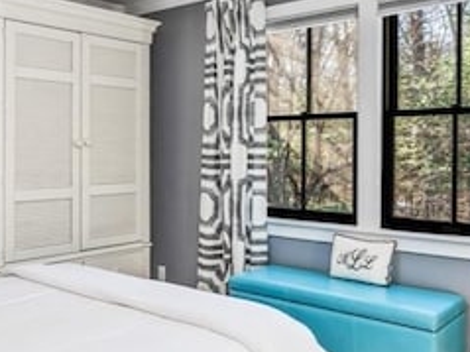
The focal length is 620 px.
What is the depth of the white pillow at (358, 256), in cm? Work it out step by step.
Endpoints: (330, 255), (393, 263)
Physical size ≈ 37.1 cm
Apparent size = √((393 - 330)² + (263 - 255)²) = 64 px
Depth = focal length × physical size / apparent size = 620 × 37.1 / 64 = 359.4 cm
